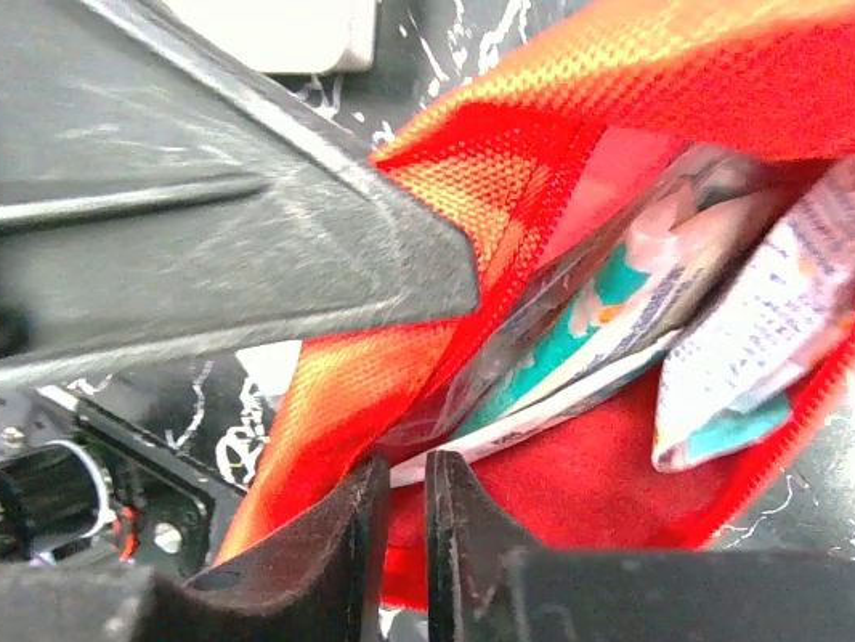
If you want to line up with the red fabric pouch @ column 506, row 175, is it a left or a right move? right
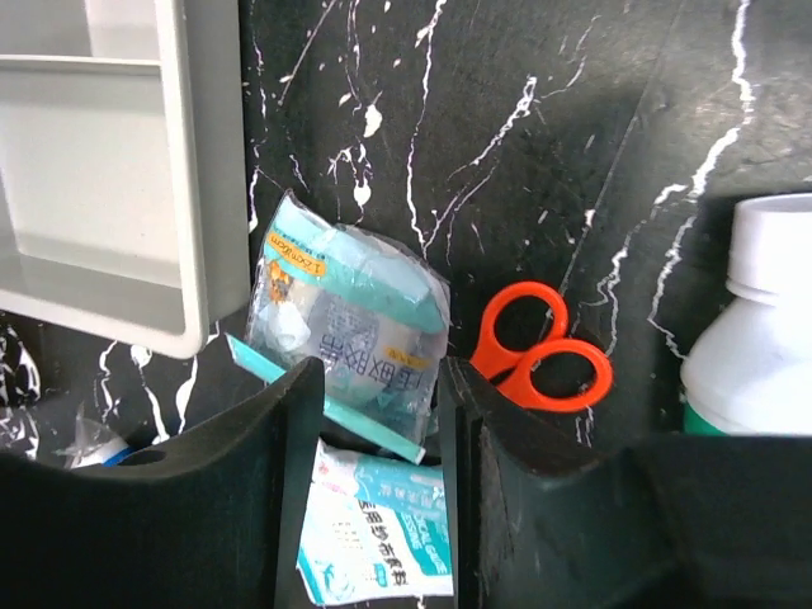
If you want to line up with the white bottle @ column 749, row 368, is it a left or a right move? right
